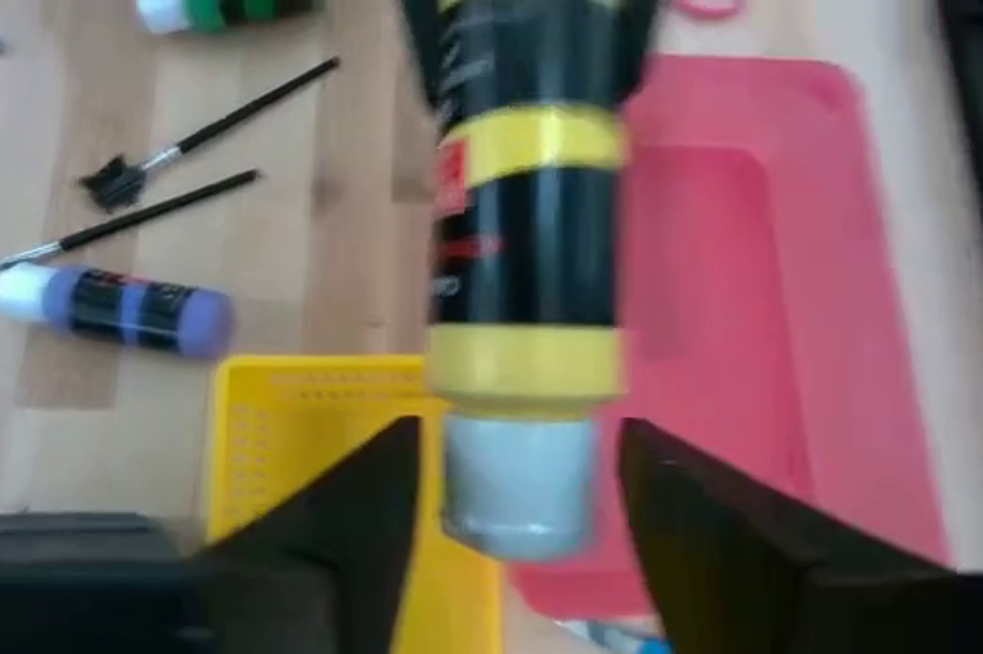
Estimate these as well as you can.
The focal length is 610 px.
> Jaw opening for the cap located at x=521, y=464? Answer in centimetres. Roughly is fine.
2 centimetres.
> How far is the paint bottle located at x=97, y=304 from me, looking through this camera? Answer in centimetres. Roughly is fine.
27 centimetres.
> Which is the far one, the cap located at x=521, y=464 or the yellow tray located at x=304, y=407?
The yellow tray.
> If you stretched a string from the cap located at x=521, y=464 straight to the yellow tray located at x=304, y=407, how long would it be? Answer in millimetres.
228 millimetres.
